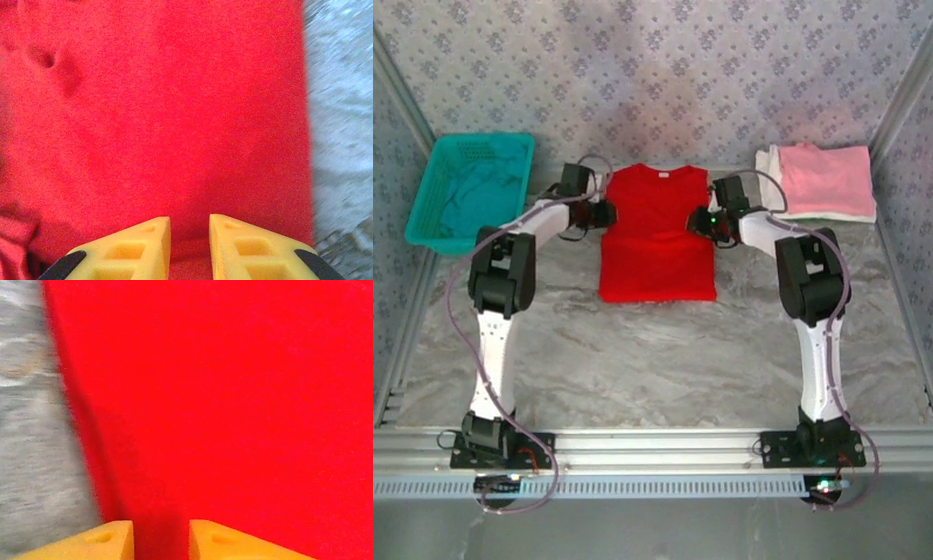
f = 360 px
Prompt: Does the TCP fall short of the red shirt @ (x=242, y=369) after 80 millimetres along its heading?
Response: No

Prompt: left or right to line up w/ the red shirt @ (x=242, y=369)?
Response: Right

